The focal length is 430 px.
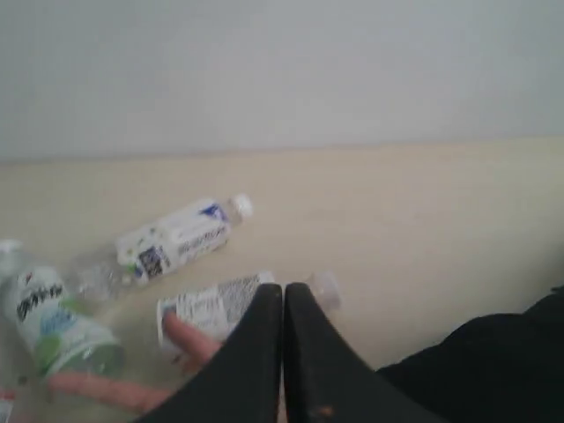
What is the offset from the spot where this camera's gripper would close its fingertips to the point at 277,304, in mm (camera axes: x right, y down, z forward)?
(-2, -8, -19)

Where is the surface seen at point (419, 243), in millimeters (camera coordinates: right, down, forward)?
(160, 56, 502)

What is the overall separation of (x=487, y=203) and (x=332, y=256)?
0.21 metres

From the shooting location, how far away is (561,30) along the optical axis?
509 mm

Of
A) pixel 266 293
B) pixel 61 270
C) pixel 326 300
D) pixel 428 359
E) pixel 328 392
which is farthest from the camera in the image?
pixel 61 270

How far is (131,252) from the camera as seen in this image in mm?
451

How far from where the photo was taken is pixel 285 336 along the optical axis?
10.1 cm

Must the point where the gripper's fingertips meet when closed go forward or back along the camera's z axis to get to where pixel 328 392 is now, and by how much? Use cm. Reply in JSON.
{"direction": "back", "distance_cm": 5.2}

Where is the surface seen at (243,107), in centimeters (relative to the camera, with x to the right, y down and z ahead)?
(-5.2, -12.4, 61.0)

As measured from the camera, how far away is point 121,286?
0.45 m

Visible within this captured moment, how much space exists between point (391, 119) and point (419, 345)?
1.042ft

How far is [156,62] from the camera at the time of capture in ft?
1.86

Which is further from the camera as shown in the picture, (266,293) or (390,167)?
(390,167)

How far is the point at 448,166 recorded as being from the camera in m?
0.59

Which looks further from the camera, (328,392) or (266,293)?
(266,293)

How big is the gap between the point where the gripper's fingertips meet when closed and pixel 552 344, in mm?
291

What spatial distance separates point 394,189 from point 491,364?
287mm

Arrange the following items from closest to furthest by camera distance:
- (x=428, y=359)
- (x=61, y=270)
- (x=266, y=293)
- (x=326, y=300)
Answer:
(x=266, y=293) < (x=428, y=359) < (x=326, y=300) < (x=61, y=270)

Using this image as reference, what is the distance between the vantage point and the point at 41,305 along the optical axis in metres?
0.42

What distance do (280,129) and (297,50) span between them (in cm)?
12.7

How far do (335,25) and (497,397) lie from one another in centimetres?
41.2

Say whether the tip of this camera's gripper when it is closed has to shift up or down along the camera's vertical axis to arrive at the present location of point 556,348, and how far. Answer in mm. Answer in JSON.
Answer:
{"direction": "down", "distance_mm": 77}

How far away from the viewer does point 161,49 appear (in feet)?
1.82

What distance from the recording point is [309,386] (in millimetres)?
70

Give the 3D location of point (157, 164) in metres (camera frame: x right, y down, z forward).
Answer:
(-0.192, -0.048, 0.676)

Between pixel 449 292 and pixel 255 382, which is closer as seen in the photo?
pixel 255 382

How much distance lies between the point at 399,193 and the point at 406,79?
148 millimetres
